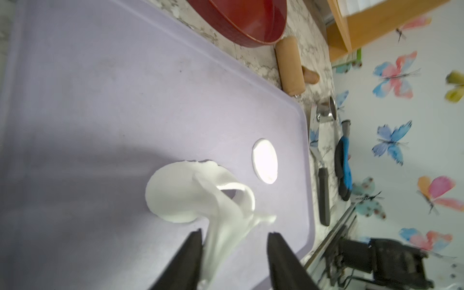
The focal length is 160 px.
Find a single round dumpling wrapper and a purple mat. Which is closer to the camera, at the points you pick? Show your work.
Single round dumpling wrapper: pixel (265, 160), depth ≈ 24.5 cm
Purple mat: pixel (100, 100), depth ≈ 11.3 cm
Compare the depths: 11.3 < 24.5
Closer to the camera: purple mat
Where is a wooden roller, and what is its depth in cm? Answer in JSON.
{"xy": [290, 65], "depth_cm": 30.0}
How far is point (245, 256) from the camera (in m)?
0.197
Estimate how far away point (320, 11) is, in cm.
64.0
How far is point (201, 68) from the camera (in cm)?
18.1
